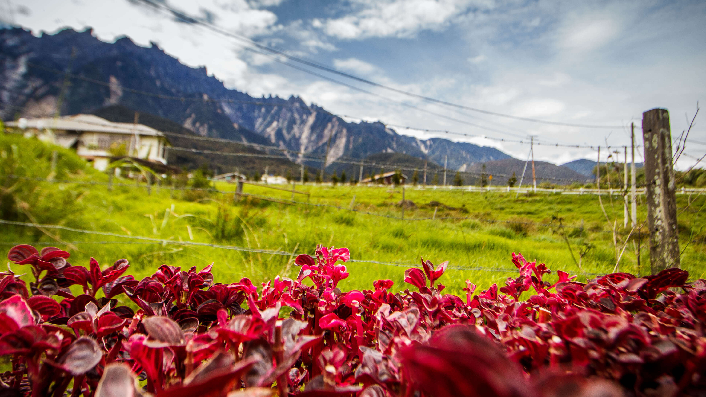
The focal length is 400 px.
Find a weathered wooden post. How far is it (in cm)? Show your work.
Pixel: (659, 190)
Edge pixels: (654, 108), (665, 267)
Size in pixels = sqrt((665 - 654)**2 + (267 - 108)**2) = 159 px
Physical size ~ 101.3 cm
Distance from the camera = focal length * physical size / size in pixels = 400 * 101.3 / 159 = 254.8 cm
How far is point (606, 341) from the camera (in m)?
0.833
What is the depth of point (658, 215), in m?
2.505
